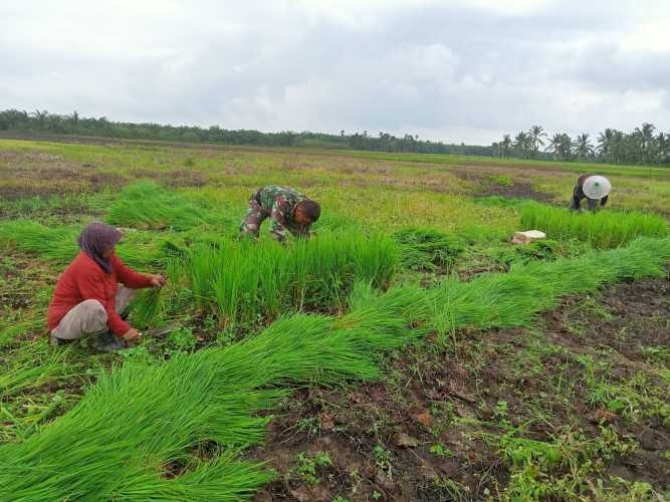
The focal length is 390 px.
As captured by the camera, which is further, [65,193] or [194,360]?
[65,193]

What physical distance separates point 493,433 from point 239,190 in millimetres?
10055

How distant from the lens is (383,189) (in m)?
14.6

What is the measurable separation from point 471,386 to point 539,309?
1578mm

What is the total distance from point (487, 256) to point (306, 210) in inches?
117

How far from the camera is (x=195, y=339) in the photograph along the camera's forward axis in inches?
109

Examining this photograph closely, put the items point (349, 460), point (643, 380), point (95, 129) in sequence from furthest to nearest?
point (95, 129) > point (643, 380) > point (349, 460)

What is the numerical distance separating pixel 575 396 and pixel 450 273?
2.55 metres

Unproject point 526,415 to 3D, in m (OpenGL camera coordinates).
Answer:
(1.11, -0.95, -2.26)

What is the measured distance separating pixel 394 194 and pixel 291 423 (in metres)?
11.4

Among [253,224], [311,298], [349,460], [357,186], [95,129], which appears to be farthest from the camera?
[95,129]

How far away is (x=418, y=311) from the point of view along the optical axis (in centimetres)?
317

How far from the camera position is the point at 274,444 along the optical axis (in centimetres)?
194

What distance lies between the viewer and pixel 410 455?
6.35 feet

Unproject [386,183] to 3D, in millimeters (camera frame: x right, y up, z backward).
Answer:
(2214, 2931, -16906)

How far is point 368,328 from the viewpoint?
2812mm

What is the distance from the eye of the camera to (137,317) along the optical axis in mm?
2947

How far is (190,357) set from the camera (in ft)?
7.25

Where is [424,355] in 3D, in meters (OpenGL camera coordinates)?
(0.64, -0.75, -2.79)

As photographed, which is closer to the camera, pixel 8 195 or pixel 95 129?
pixel 8 195

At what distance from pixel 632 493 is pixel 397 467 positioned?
102 cm

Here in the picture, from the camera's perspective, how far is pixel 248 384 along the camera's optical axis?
7.11 ft

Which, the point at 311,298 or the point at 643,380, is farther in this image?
the point at 311,298
